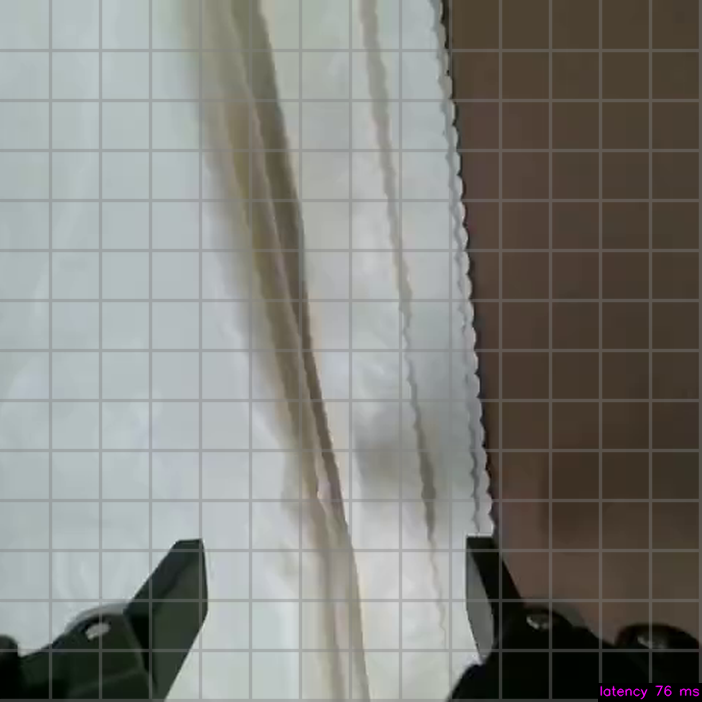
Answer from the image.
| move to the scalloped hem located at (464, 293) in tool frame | 3.6 cm to the right, 7.1 cm up and 1.8 cm forward |
